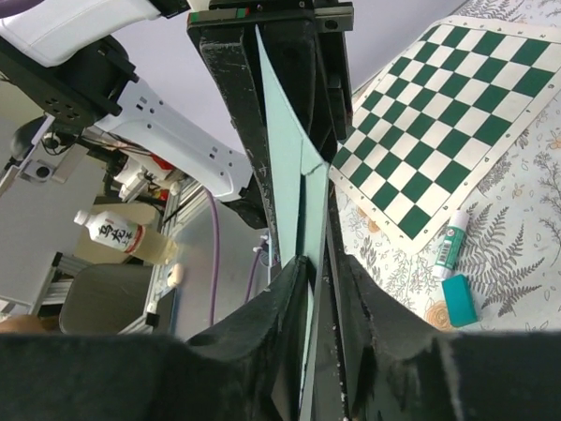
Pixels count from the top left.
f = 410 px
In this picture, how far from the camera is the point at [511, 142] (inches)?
17.5
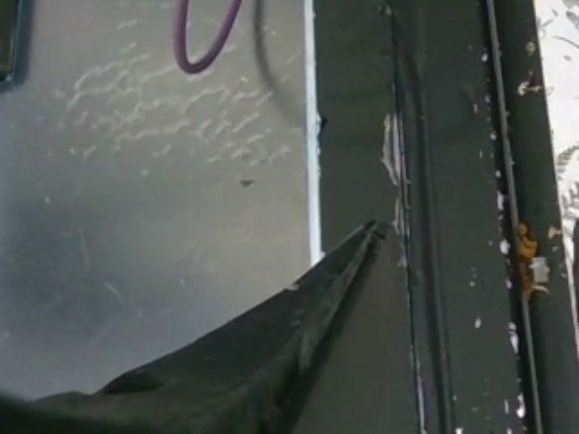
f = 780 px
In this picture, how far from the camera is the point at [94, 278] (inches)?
24.0
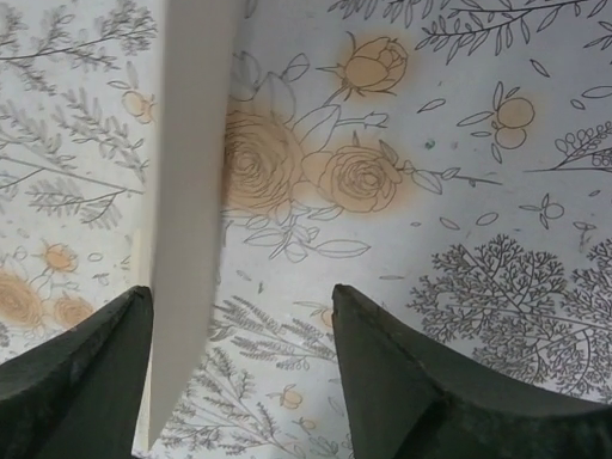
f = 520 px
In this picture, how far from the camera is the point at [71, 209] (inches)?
8.7
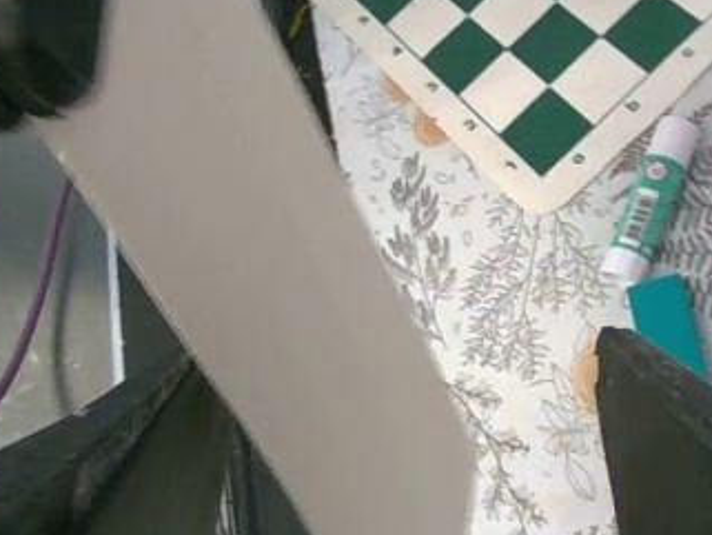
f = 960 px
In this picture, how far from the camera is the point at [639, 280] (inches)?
16.9
